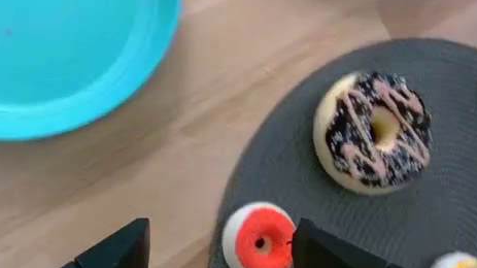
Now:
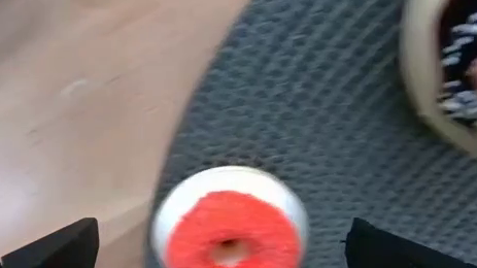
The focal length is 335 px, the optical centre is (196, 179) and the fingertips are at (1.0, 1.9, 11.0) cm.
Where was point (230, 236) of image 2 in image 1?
[263, 233]
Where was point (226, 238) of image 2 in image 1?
[262, 232]
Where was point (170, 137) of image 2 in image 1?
[221, 196]
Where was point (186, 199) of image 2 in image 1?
[241, 216]
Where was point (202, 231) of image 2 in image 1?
[251, 230]
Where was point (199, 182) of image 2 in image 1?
[244, 208]
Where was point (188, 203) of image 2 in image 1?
[243, 217]
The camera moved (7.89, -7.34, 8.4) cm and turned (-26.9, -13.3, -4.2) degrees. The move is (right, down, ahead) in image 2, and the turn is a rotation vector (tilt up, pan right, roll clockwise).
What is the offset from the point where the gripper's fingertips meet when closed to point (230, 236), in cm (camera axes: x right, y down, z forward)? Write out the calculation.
Same point in image 1: (263, 233)
Lens distortion: small
Corrected for the turn = (263, 233) rotated by (26.9, 13.3, 4.2) degrees = (356, 78)
Disparity in y = 78 − 236 = -158 px
Pixels from centre = 78 − 179 = -101 px
Depth = (focal length × move down − pixels from centre × move ahead) ÷ disparity = (335 × (-7.34) − (-101) × 8.4) ÷ (-158) = (-2458.9 − (-848.4)) ÷ (-158) = -1610.5 ÷ (-158) = 10.2 cm
Right of the camera = (x − centre x) × depth ÷ focal length = (230 − 196) × 10.2 ÷ 335 = 1.0 cm
Down from the camera = (y − centre y) × depth ÷ focal length = (236 − 179) × 10.2 ÷ 335 = 1.7 cm
From the fingertips = (right, down, depth) − fingertips = (1.0, 1.7, 10.2) − (1.0, 1.9, 11.0) = (0.0, -0.2, -0.8) cm
Between the fingers? yes
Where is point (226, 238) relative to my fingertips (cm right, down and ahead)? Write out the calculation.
Same point in image 1: (262, 232)
Lens distortion: small
Corrected for the turn = (262, 232) rotated by (26.9, 13.3, 4.2) degrees = (355, 77)
Disparity in y = 77 − 238 = -161 px
Pixels from centre = 77 − 179 = -102 px
Depth = (focal length × move down − pixels from centre × move ahead) ÷ disparity = (335 × (-7.34) − (-102) × 8.4) ÷ (-161) = (-2458.9 − (-856.8)) ÷ (-161) = -1602.1 ÷ (-161) = 10.0 cm
Right of the camera = (x − centre x) × depth ÷ focal length = (226 − 196) × 10.0 ÷ 335 = 0.9 cm
Down from the camera = (y − centre y) × depth ÷ focal length = (238 − 179) × 10.0 ÷ 335 = 1.8 cm
From the fingertips = (right, down, depth) − fingertips = (0.9, 1.8, 10.0) − (1.0, 1.9, 11.0) = (-0.1, -0.1, -1.0) cm
Between the fingers? yes
